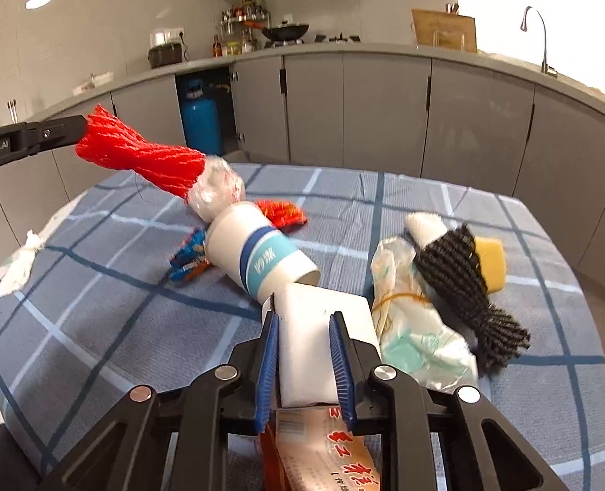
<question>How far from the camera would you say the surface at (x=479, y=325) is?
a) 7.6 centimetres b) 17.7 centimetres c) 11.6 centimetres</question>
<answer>b</answer>
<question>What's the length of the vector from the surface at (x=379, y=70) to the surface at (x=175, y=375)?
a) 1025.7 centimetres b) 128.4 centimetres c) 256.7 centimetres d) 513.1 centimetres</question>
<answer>b</answer>
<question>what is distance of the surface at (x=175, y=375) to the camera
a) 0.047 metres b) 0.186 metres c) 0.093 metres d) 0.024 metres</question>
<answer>b</answer>
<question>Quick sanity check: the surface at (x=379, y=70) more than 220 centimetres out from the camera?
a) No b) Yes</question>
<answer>a</answer>
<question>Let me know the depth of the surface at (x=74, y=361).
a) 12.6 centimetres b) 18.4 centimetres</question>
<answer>b</answer>
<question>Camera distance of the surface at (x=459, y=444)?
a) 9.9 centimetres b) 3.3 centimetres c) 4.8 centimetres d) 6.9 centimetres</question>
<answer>c</answer>
